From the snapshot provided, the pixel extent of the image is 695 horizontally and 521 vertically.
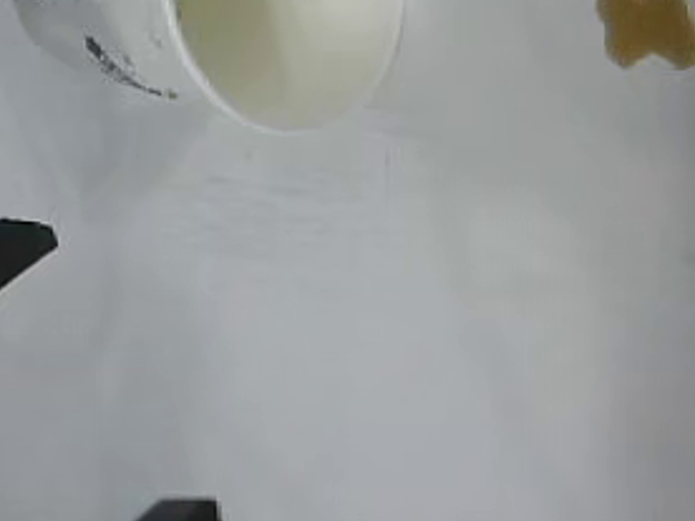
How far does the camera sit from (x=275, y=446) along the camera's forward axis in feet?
1.434

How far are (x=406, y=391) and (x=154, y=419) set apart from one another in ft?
0.386

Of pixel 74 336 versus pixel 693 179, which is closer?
pixel 693 179

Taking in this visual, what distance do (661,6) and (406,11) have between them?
0.279 feet

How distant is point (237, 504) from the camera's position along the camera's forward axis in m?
0.451

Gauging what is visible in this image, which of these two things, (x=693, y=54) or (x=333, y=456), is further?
(x=333, y=456)

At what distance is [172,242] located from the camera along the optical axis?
46.2 centimetres

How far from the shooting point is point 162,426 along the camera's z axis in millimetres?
474

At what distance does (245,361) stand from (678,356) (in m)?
0.163

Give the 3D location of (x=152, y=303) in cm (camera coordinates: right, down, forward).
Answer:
(-6.9, 1.5, 47.2)

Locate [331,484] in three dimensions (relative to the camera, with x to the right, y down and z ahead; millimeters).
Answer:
(-5, 73, 421)

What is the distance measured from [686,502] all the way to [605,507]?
25 mm

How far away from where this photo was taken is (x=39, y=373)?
20.40 inches

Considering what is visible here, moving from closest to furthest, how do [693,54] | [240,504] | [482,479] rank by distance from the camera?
[693,54]
[482,479]
[240,504]

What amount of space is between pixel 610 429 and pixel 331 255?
0.364 feet

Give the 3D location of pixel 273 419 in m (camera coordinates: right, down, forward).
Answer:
(-0.024, 0.053, 0.437)

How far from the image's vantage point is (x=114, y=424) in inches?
19.32

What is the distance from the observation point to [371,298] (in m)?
0.404

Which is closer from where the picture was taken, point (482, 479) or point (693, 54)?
point (693, 54)

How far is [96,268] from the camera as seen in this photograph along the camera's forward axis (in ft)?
1.608

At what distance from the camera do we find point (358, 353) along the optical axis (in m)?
0.409

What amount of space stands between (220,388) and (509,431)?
0.121m

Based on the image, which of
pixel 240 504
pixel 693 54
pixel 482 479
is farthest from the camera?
pixel 240 504
